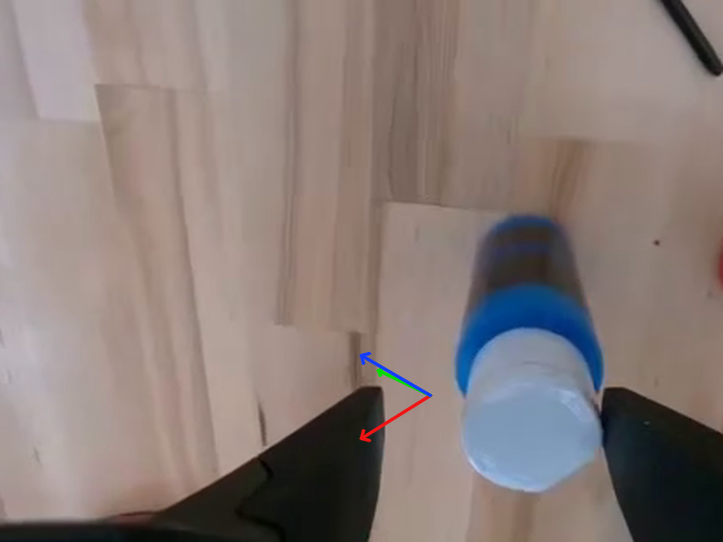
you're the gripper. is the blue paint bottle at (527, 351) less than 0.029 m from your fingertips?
Yes
